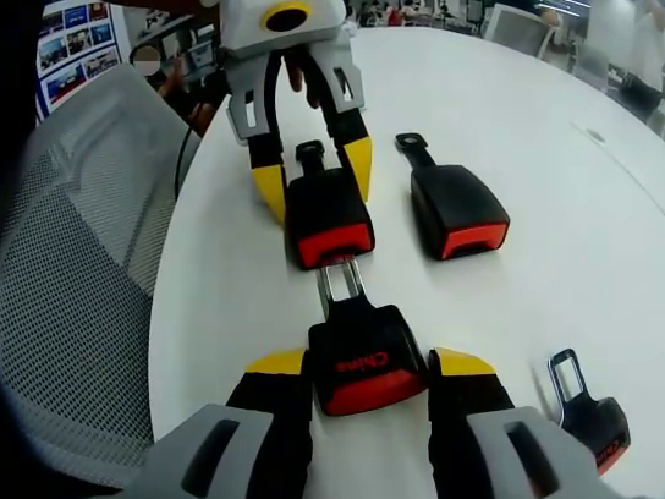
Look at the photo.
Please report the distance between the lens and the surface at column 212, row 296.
6.6in
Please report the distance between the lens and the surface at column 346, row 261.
6.3in
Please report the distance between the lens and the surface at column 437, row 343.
4.9in
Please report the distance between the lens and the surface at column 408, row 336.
4.4in
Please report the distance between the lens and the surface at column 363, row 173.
7.3in
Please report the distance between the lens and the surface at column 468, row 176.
6.2in
